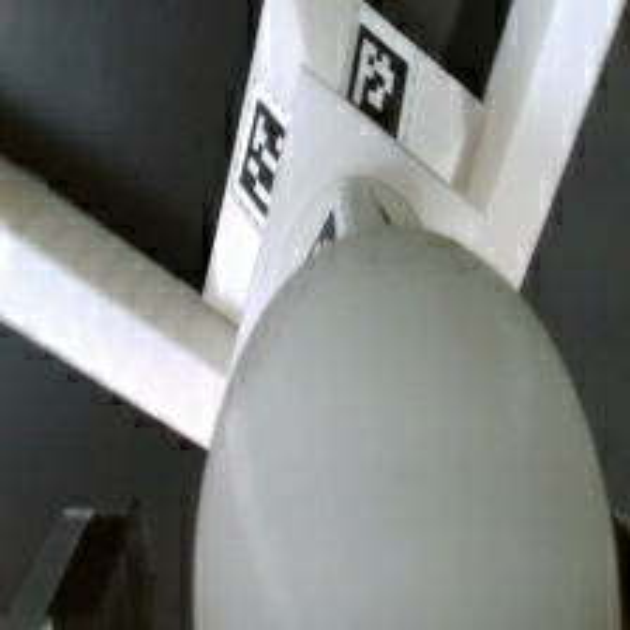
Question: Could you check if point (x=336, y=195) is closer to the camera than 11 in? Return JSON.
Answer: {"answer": true}

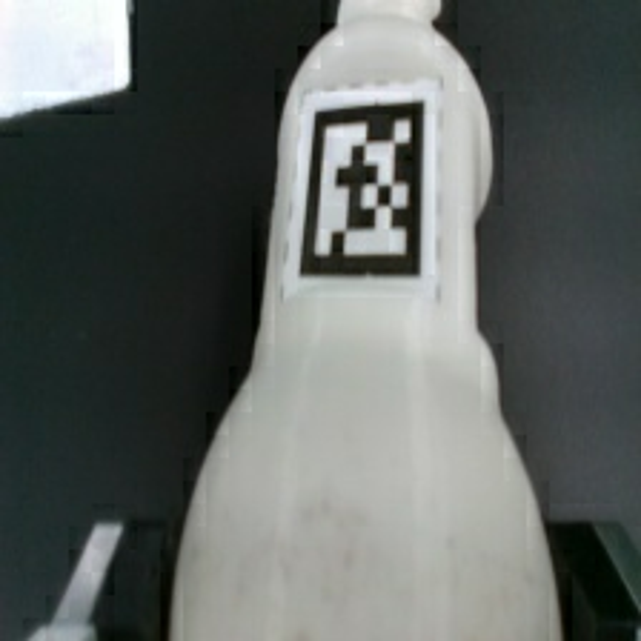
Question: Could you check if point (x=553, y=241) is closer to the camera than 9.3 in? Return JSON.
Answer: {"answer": true}

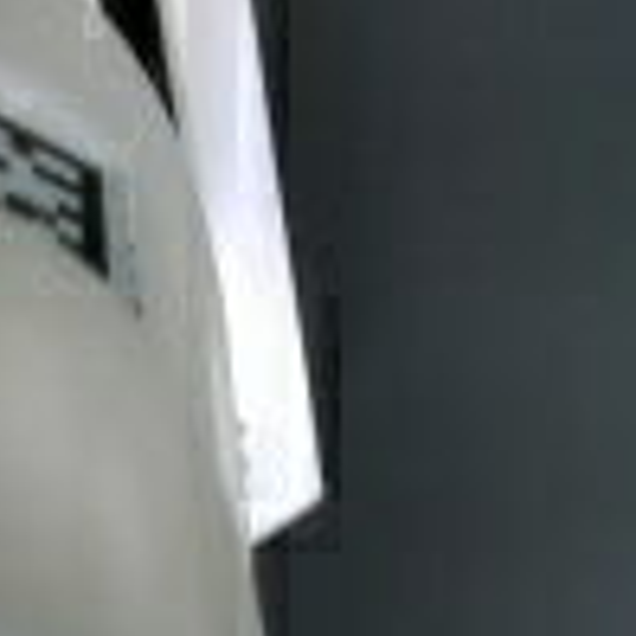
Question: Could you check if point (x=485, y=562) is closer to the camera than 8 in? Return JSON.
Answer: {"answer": false}

